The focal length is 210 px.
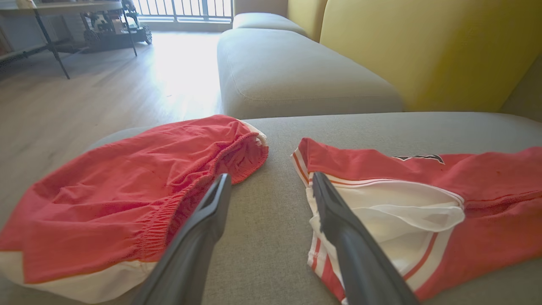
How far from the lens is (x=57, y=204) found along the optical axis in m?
0.19

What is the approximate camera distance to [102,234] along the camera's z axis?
148 mm

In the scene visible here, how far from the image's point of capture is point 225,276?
171 mm

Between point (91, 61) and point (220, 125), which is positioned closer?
point (220, 125)

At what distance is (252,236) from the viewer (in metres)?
0.20

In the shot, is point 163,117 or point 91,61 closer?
point 163,117

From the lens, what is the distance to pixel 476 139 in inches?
14.10

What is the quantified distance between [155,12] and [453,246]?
4.28 m

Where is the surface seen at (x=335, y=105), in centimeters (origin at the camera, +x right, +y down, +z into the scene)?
(18.7, -16.3, 60.2)

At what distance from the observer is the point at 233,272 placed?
0.572ft

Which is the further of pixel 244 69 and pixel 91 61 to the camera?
pixel 91 61

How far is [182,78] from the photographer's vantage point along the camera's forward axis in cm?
160.0

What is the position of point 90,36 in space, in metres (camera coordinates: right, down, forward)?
(-1.924, -1.326, 2.087)

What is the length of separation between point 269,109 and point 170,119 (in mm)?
787

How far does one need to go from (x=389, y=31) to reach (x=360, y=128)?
65.7cm

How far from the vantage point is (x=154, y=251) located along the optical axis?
14.8 centimetres

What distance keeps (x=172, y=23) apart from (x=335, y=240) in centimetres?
401.7

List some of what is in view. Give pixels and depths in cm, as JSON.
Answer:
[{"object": "garment", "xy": [487, 186], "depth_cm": 23.4}, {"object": "yellow backrest", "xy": [423, 51], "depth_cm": 62.4}]
